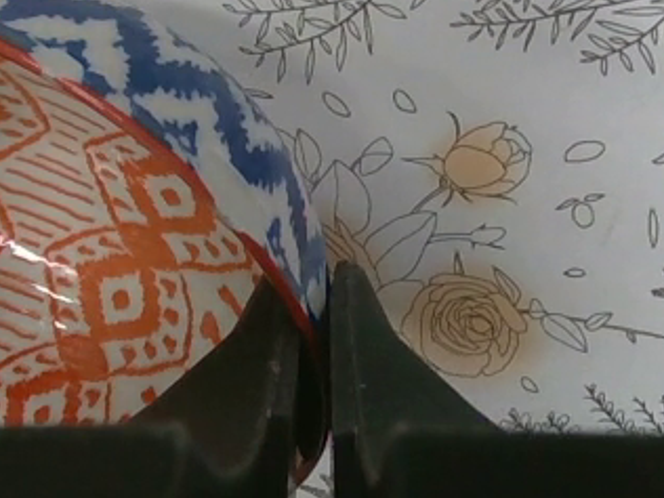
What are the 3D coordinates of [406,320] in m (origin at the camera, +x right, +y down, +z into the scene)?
(0.018, 0.017, 0.197)

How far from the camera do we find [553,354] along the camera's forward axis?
7.49 inches

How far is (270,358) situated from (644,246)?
10.8 centimetres

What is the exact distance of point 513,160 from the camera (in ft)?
0.582

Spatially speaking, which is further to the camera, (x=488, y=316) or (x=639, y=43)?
(x=488, y=316)

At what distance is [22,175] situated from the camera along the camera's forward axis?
0.175 m

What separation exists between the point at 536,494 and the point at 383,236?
15.9 cm

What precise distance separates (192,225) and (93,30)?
0.237ft

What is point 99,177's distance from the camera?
0.174 metres

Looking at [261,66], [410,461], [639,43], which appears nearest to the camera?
[410,461]

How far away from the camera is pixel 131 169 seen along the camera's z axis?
17.0 centimetres

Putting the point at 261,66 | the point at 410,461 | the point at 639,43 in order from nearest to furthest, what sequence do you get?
the point at 410,461, the point at 639,43, the point at 261,66

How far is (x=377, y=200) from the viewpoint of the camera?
7.43 inches

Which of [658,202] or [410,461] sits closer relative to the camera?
[410,461]

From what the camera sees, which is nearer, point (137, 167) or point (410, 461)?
point (410, 461)

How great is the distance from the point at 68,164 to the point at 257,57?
4.8 centimetres

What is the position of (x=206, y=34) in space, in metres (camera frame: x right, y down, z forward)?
(-0.029, -0.049, 0.186)

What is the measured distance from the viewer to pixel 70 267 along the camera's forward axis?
0.185 m

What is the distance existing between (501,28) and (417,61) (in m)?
0.019

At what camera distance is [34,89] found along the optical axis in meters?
0.160

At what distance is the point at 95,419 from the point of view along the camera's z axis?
18.3cm

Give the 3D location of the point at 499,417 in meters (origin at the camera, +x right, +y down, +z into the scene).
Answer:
(0.039, 0.039, 0.199)

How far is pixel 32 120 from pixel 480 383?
116mm
